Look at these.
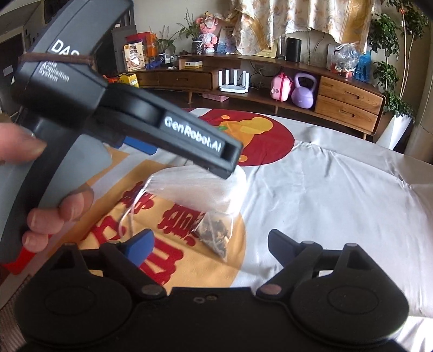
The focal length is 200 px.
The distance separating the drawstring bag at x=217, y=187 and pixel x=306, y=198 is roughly twelve centimetres.
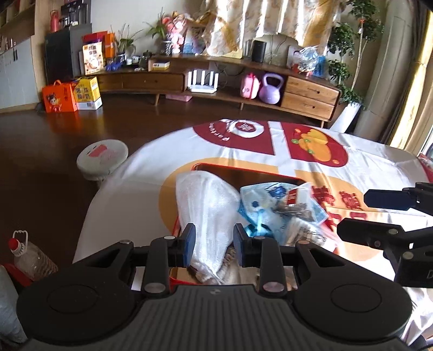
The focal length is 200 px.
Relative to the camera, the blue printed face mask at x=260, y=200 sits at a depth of twenty-five centimetres.
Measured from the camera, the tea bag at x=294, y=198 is twenty-three centimetres away.
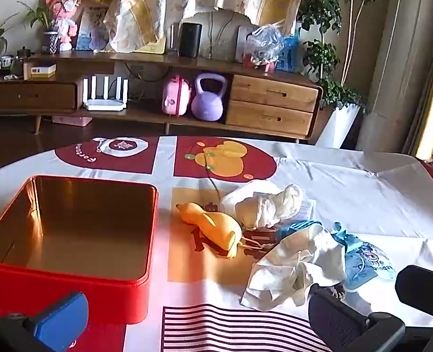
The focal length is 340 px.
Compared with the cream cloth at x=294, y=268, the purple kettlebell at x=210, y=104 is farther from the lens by one hundred forty-eight centimetres.
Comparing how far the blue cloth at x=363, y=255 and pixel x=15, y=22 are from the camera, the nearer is the blue cloth at x=363, y=255.
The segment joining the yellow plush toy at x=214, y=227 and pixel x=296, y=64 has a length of one hundred eighty-seven centimetres.
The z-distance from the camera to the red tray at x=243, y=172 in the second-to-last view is thirty-one centimetres.
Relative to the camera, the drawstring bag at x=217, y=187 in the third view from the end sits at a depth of twenty-three centimetres.
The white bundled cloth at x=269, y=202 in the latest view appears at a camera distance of forty-seven centimetres.
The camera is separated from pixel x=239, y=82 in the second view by one hundred seventy-six centimetres.
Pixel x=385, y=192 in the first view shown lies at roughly twenty-five centimetres from the camera.
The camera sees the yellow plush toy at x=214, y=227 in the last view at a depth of forty-five centimetres.
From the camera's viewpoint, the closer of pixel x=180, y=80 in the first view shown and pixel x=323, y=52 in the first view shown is pixel x=323, y=52 in the first view shown.
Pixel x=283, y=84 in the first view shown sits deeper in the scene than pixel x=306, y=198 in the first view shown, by one hundred five centimetres.
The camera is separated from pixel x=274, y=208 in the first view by twenty-four centimetres.
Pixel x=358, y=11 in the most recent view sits one hundred seventy-eight centimetres from the camera.
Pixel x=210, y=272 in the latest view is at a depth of forty centimetres.
